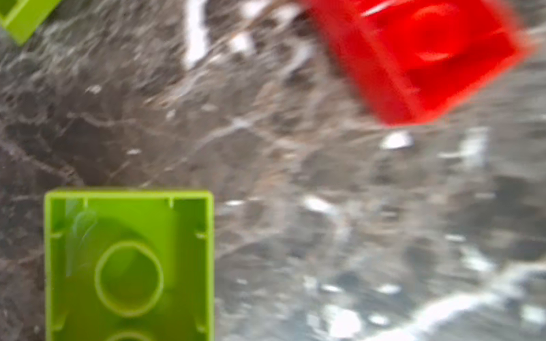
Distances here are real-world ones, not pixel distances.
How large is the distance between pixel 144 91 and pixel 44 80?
1.15 inches

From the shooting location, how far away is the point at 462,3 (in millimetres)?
133

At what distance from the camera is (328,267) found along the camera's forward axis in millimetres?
145

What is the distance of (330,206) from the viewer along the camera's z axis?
14.5 cm

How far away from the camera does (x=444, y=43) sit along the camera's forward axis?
5.14 inches

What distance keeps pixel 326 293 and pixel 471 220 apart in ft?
0.154

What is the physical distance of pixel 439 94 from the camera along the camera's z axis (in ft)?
0.426

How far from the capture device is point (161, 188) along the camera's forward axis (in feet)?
0.425

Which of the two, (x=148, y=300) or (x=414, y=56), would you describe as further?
(x=414, y=56)

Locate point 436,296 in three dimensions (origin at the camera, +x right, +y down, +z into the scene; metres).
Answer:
(0.042, 0.032, 0.155)

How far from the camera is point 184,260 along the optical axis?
88mm

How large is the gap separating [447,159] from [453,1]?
4.4cm

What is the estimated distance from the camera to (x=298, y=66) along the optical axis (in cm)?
14.1

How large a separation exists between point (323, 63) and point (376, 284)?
0.061m

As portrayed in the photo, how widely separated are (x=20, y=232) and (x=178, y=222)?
0.060m

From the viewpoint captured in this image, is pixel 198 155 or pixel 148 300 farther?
pixel 198 155

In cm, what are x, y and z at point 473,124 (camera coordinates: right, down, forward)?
(5.5, -1.4, 15.8)

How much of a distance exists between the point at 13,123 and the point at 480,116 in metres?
0.137

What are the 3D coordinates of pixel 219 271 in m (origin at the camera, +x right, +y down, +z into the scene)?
(-0.016, 0.026, 0.135)

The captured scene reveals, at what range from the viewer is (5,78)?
0.114 metres
